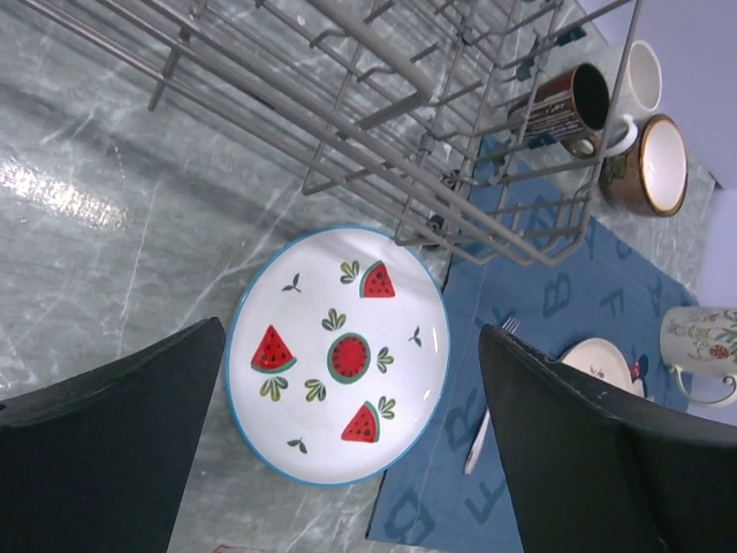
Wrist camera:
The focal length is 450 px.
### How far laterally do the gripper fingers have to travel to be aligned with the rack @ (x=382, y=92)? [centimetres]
Right 1.6 centimetres.

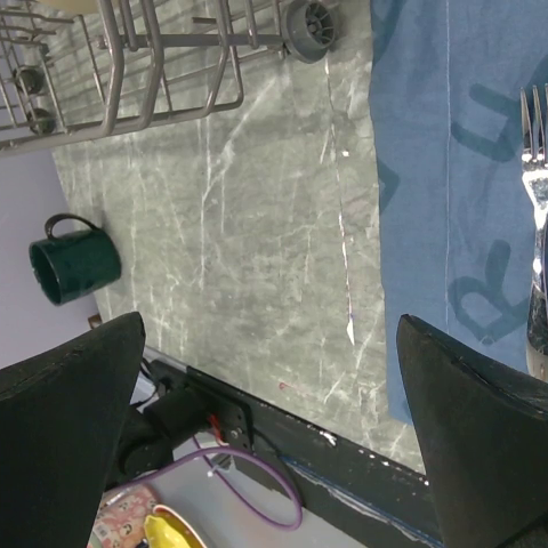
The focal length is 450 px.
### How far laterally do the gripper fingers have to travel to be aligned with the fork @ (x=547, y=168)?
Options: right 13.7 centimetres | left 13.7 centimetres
right 13.7 centimetres

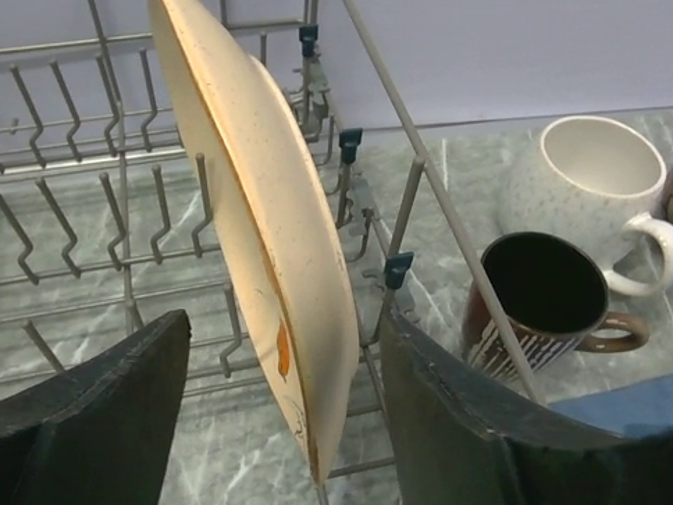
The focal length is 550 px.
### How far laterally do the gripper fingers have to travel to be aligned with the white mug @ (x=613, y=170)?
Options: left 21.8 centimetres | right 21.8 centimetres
right 21.8 centimetres

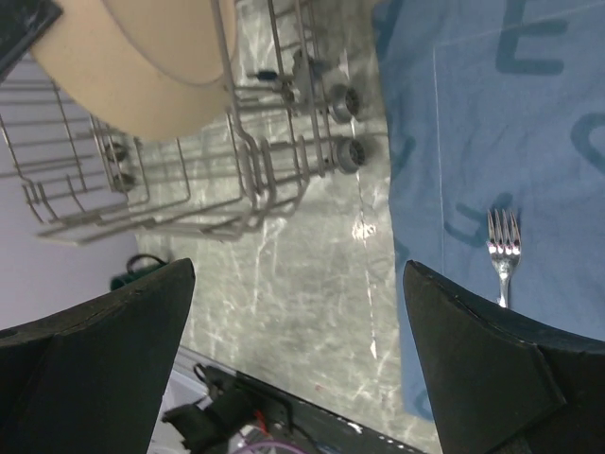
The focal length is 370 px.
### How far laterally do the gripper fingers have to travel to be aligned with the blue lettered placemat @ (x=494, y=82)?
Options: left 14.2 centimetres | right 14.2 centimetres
right 14.2 centimetres

